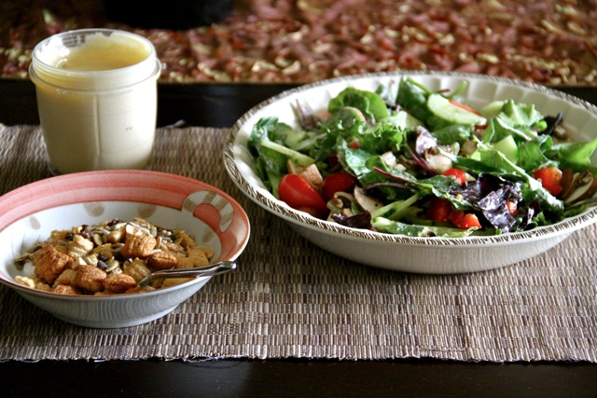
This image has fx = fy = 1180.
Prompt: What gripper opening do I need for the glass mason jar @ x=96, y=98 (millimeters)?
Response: 87 mm

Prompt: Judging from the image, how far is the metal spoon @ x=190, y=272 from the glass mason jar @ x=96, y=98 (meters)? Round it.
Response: 0.19 m

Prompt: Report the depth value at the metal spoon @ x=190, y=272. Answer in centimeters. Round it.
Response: 71 cm

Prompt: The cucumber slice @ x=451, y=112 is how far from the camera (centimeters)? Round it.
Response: 89 cm

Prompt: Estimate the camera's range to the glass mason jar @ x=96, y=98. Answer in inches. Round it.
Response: 33 in

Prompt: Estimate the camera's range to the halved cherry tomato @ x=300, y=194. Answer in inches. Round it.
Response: 32 in

